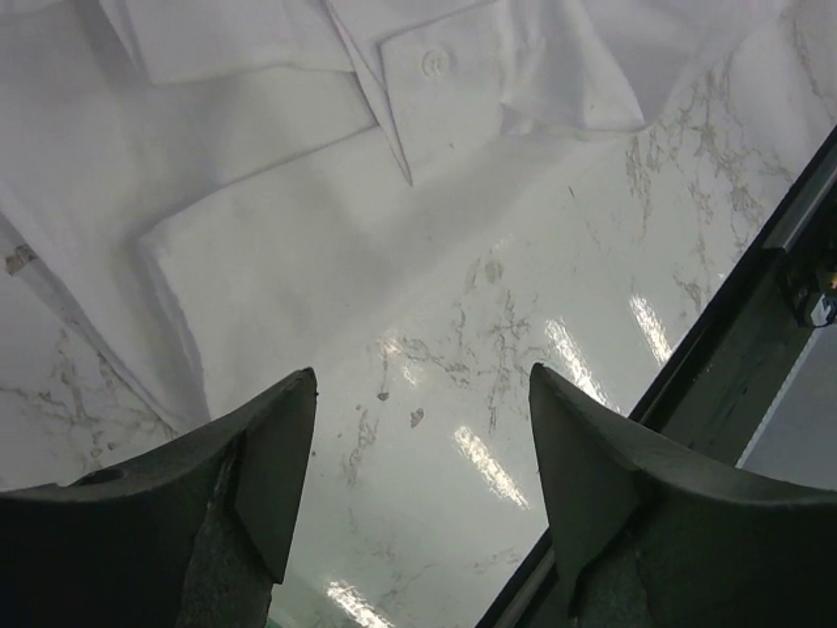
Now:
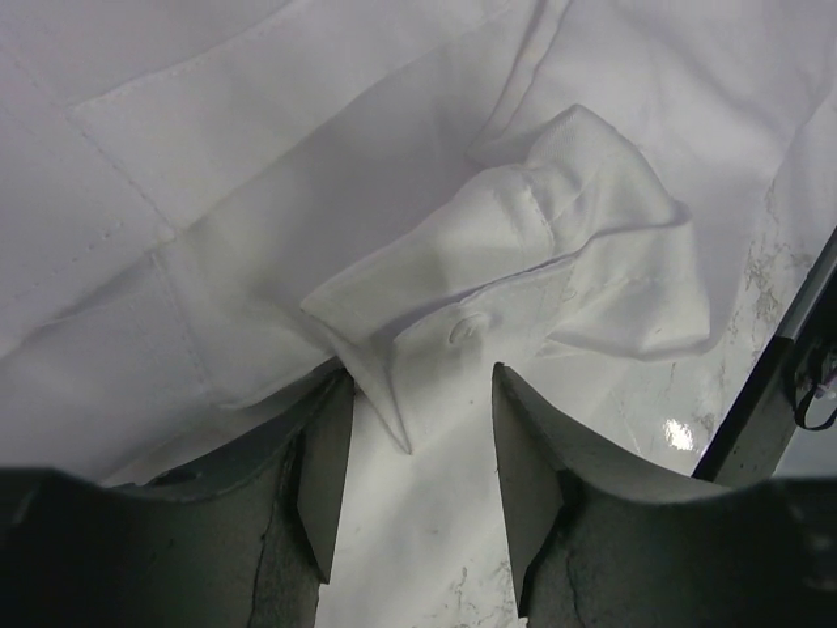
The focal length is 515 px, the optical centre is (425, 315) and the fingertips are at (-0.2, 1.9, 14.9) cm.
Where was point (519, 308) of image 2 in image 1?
[465, 49]
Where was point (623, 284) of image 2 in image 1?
[543, 46]
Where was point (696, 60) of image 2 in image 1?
out of view
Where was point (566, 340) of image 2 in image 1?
[518, 106]
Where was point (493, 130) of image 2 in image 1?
out of view
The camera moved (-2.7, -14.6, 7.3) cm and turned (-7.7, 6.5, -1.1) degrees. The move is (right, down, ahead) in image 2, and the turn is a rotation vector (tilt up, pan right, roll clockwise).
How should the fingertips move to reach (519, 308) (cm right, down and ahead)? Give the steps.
Match in image 1: (465, 49)
Lens distortion: small
Corrected for the turn = (465, 49) rotated by (7.7, -6.5, 1.1) degrees = (414, -44)
Disparity in y = -44 − 308 = -352 px
Pixels from centre = -44 − 315 = -359 px
Depth = (focal length × move down − pixels from centre × move ahead) ÷ disparity = (515 × (-14.6) − (-359) × 7.3) ÷ (-352) = (-7519 − (-2620.7)) ÷ (-352) = -4898.3 ÷ (-352) = 13.9 cm
Right of the camera = (x − centre x) × depth ÷ focal length = (519 − 425) × 13.9 ÷ 515 = 2.5 cm
Down from the camera = (y − centre y) × depth ÷ focal length = (308 − 315) × 13.9 ÷ 515 = -0.2 cm
Offset = (right, down, depth) − fingertips = (2.5, -0.2, 13.9) − (-0.2, 1.9, 14.9) = (2.7, -2.1, -1.0) cm
Is that point where the fingertips would close? no
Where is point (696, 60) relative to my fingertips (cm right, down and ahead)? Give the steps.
Match in image 1: out of view, so can't triangulate
Depth by eye ≈ 20.9 cm
Right of the camera ≈ 11.2 cm
Down from the camera ≈ -10.5 cm
Offset = (right, down, depth) − fingertips = (11.2, -10.5, 20.9) − (-0.2, 1.9, 14.9) = (11.4, -12.4, 6.0) cm
Is that point where the fingertips would close? no
